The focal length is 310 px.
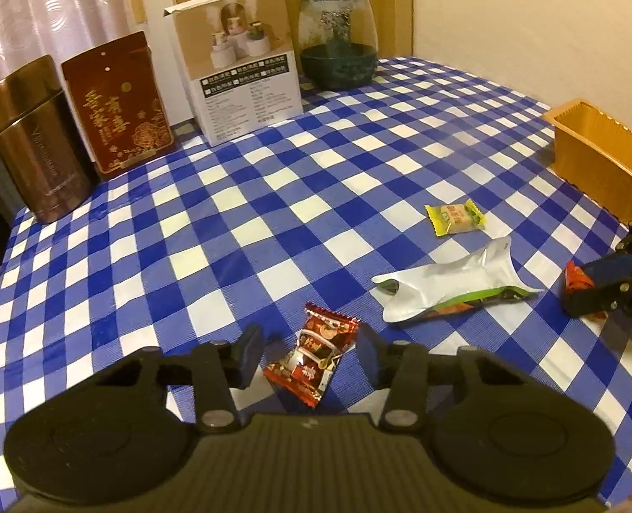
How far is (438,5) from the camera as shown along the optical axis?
1.521 ft

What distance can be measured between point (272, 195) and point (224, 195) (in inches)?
1.85

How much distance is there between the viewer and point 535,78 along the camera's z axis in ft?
1.311

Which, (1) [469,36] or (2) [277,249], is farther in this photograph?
(1) [469,36]

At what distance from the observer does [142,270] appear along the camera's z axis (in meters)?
0.222

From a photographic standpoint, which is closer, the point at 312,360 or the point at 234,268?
the point at 312,360

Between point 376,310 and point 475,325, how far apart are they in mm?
64

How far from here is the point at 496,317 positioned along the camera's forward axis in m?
0.174

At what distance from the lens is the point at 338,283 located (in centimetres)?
20.5

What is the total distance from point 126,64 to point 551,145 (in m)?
0.536

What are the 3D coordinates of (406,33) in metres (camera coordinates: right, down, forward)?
(0.205, -0.501, 0.553)

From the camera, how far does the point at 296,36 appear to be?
16.39 inches

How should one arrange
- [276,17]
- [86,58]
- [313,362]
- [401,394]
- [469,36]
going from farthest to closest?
1. [469,36]
2. [276,17]
3. [86,58]
4. [313,362]
5. [401,394]

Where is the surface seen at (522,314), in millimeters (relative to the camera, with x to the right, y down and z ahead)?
(136, 38, 172)

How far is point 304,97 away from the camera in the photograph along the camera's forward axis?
0.432 m

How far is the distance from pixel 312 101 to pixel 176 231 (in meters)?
0.291

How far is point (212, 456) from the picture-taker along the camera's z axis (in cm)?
4.8

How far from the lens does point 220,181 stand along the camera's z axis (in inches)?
11.72

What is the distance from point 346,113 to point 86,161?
34.4cm

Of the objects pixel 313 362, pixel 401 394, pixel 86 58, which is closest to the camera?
pixel 401 394

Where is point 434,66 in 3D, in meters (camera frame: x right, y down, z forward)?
(0.251, -0.398, 0.539)

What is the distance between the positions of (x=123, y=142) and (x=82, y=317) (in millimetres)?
229

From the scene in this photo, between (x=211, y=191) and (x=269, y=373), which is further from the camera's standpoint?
(x=211, y=191)
